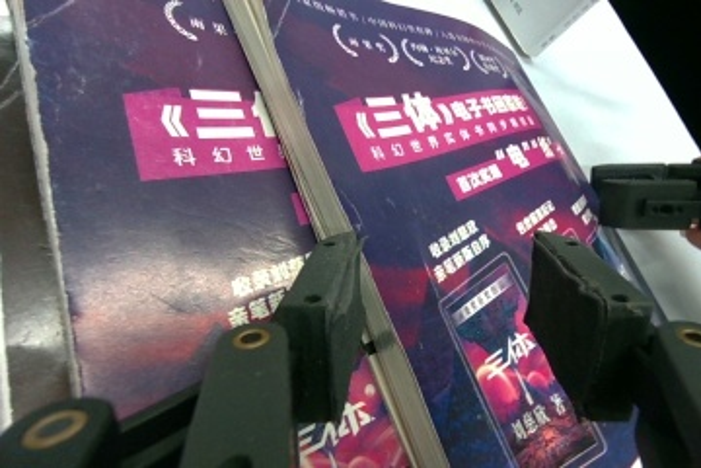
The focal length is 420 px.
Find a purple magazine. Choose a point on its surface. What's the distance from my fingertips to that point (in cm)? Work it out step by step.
Where the fingertips would meet: pixel (451, 258), depth ≈ 11.2 cm
Purple magazine: pixel (184, 238), depth ≈ 9.4 cm
Forward = object depth - fingertip depth = 9.4 - 11.2 = -1.8 cm
Right of the fingertips ≈ -6.1 cm
Down from the fingertips ≈ -0.5 cm
Straight-line distance = sqrt(forward^2 + right^2 + down^2) = sqrt((-1.8)^2 + (-6.1)^2 + (-0.5)^2) = 6.4 cm
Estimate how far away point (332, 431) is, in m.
0.096
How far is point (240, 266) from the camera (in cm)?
10.0
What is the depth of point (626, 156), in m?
0.315
